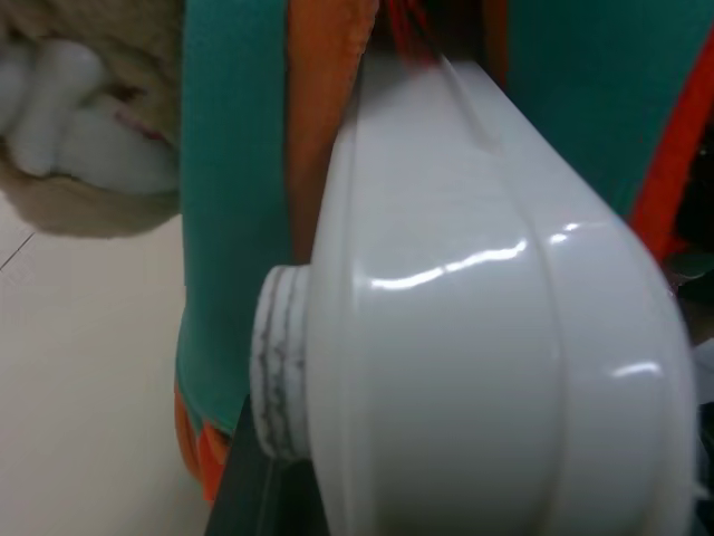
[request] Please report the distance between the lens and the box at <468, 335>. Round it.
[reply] 5cm, roughly.
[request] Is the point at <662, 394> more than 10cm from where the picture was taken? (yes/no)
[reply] no
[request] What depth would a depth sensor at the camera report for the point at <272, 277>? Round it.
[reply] 6cm from the camera.
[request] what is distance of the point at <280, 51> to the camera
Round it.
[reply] Maybe 7cm.
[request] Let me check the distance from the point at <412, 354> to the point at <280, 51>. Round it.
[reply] Around 5cm, point to point.
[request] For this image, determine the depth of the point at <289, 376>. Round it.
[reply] About 6cm from the camera.
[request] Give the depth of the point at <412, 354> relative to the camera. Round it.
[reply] It's about 5cm away.
